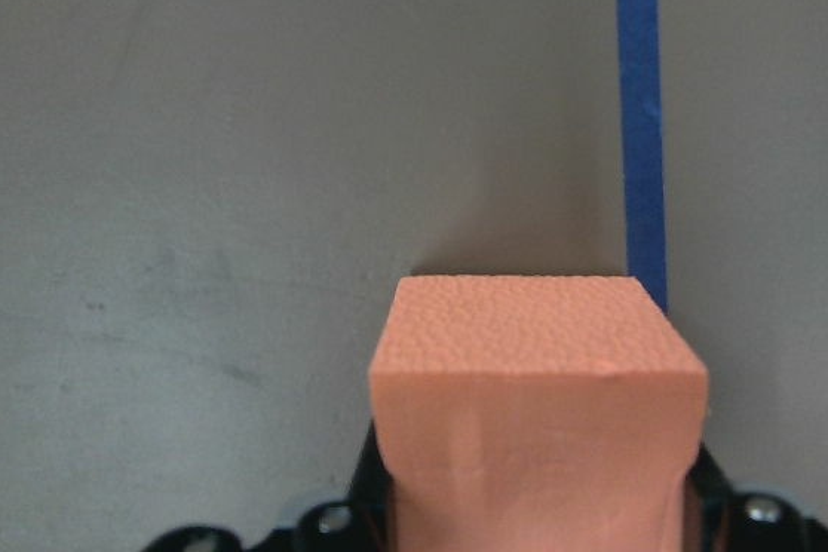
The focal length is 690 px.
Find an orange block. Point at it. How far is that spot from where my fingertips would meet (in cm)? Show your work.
Where the fingertips would meet: at (525, 446), depth ≈ 16.0 cm
Orange block: at (539, 402), depth ≈ 12.3 cm
Forward = object depth − fingertip depth = 12.3 − 16.0 = -3.7 cm
Right of the fingertips ≈ 0.0 cm
Down from the fingertips ≈ -2.1 cm
Total distance = √(forward² + right² + down²) = √((-3.7)² + 0.0² + (-2.1)²) = 4.3 cm
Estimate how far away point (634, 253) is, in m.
0.176
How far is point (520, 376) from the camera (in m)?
0.123
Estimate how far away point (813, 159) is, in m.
0.171
